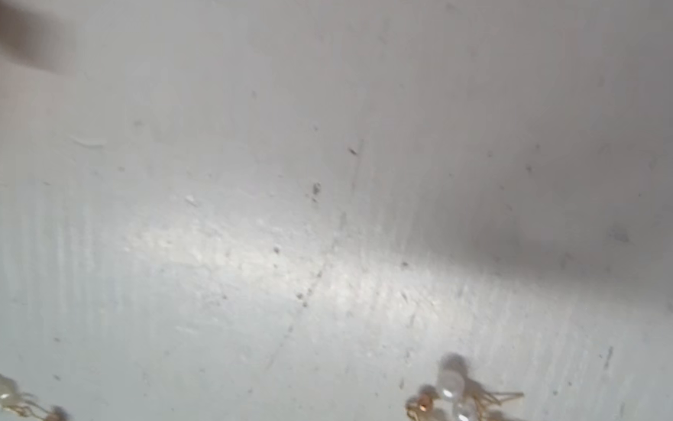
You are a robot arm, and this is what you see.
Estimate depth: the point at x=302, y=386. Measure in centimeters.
It's about 15.2 cm away.

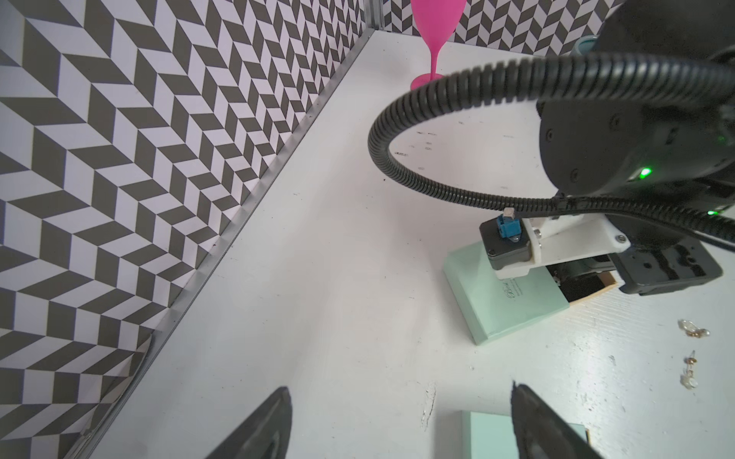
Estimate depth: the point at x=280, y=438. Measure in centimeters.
It's about 8.5 cm away.

